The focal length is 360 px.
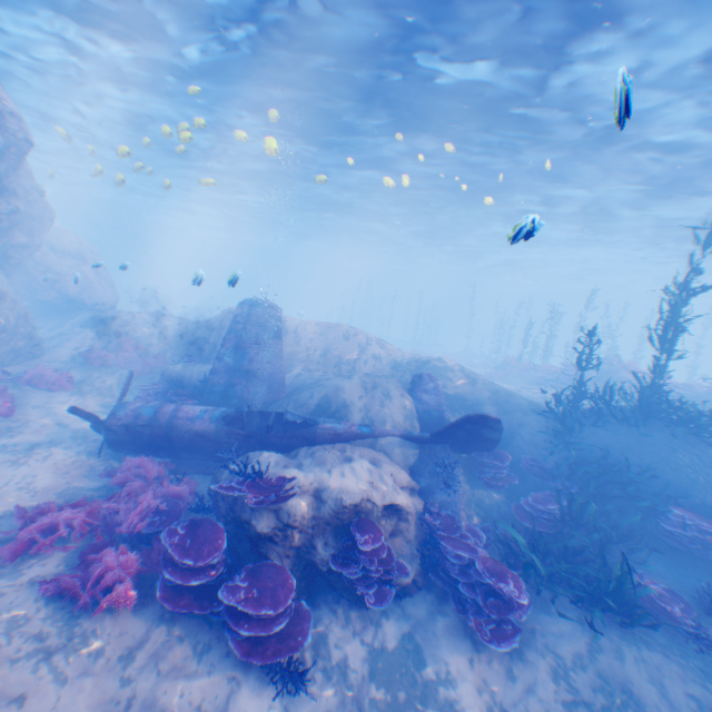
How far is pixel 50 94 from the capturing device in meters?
18.6

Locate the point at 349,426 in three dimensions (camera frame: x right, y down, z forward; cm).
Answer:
(-17, 193, 970)

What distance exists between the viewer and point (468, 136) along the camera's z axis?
1645 centimetres

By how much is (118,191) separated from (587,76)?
45.2m

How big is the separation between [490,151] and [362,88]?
7.33 metres

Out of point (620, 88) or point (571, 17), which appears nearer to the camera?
point (620, 88)

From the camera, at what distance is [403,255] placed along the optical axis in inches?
2119

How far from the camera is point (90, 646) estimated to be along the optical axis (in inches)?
202

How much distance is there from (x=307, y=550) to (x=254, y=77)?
56.2 ft

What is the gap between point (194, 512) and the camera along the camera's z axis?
8352mm

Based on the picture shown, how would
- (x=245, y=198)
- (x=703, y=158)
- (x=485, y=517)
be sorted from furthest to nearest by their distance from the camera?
(x=245, y=198) > (x=703, y=158) > (x=485, y=517)

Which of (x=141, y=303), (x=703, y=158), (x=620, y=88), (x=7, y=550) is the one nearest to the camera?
(x=620, y=88)

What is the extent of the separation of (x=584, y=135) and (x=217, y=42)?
14835 mm

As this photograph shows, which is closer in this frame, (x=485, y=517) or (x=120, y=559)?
(x=120, y=559)

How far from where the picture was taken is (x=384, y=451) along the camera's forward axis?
9.50m

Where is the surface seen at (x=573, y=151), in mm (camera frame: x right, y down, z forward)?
(10033, -9417, 16422)

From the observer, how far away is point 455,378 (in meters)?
13.8

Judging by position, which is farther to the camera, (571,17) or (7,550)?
(571,17)

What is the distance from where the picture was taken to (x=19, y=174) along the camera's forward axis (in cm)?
1498

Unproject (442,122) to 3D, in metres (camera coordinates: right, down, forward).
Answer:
(3.80, -10.26, 15.67)

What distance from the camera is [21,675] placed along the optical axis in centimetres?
454

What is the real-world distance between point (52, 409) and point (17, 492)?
4727 millimetres

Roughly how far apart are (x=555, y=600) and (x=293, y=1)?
55.0ft
